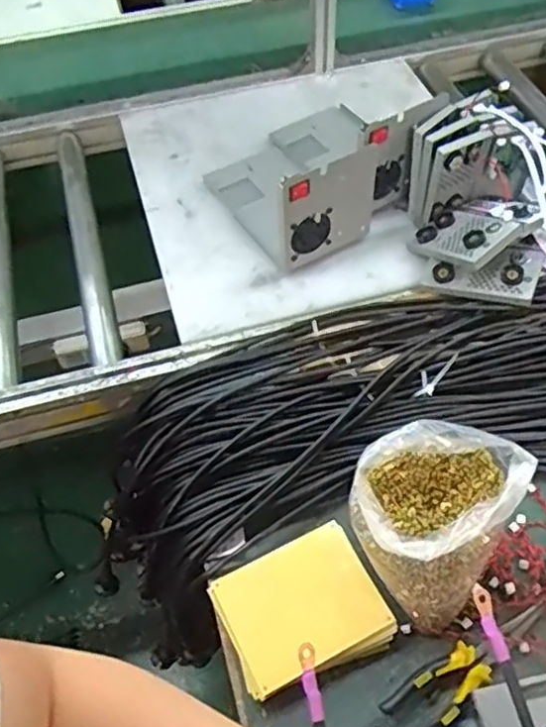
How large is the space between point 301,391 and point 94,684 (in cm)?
50.4

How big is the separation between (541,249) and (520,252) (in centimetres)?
3.3

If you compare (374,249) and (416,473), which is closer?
(416,473)

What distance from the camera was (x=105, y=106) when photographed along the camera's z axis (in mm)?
1253

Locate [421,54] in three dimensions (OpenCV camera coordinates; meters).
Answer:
(0.307, -0.637, 1.363)

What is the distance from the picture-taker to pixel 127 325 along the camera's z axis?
3.990 feet

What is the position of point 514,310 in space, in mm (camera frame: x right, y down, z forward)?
(336, -74, 913)

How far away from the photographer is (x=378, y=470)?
690 mm

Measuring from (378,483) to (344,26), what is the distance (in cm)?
107.6

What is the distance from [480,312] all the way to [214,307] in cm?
37.8

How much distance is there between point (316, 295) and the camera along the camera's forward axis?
0.980 m

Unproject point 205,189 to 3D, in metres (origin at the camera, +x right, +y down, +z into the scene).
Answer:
(-0.114, -0.293, 1.113)

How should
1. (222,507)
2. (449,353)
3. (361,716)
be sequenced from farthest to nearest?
(449,353), (222,507), (361,716)

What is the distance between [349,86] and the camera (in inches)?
51.37

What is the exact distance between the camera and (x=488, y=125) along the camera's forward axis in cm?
96.2

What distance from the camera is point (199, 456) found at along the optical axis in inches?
31.38

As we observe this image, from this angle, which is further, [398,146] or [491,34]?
[491,34]

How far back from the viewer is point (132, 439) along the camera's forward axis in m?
0.863

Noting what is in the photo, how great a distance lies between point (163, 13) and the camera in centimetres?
144.4

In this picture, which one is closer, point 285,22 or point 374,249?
point 374,249

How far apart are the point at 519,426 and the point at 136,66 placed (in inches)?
40.16

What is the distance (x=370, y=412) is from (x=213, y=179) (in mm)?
536

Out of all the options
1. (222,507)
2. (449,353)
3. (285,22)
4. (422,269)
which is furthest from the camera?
(285,22)
